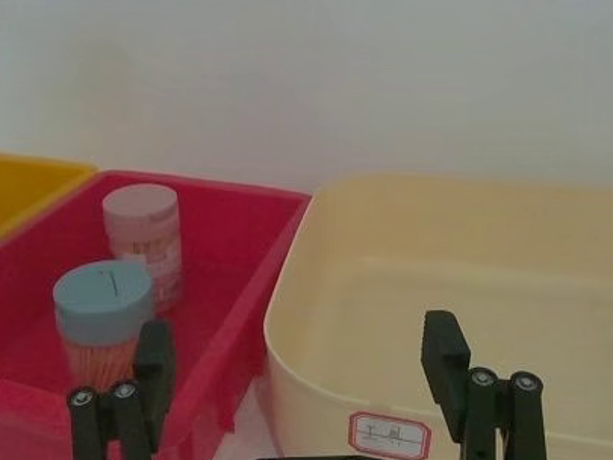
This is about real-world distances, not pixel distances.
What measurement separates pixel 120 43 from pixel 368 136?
233 mm

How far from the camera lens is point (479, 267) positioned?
1.545ft

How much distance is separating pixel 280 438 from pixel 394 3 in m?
0.314

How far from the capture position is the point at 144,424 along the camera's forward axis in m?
0.142

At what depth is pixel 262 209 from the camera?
0.440 meters

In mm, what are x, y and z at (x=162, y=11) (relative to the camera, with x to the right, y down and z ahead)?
(-121, -184, 485)

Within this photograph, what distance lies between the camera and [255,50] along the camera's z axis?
0.481m

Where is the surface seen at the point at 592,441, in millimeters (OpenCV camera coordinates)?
(107, 79, 231)

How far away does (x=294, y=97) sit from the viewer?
1.618ft

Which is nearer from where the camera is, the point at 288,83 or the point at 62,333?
the point at 62,333

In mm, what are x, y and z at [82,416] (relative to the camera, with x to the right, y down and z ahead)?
(-54, 45, 141)

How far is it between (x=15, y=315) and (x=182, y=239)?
0.447ft

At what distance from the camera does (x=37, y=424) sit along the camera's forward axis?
243 mm

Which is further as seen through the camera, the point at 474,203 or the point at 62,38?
the point at 62,38

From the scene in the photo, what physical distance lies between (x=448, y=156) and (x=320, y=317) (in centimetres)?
17.2

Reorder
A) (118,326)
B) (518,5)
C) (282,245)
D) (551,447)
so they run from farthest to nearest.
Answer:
(518,5) → (282,245) → (118,326) → (551,447)

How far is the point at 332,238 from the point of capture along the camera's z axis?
18.03 inches

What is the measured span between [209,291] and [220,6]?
8.97 inches

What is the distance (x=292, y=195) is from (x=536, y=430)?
30.8 centimetres

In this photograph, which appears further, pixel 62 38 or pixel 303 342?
pixel 62 38

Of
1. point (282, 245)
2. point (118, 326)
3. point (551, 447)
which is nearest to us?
point (551, 447)

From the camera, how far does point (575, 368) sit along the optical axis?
1.267ft

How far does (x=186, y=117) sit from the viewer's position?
0.527 meters
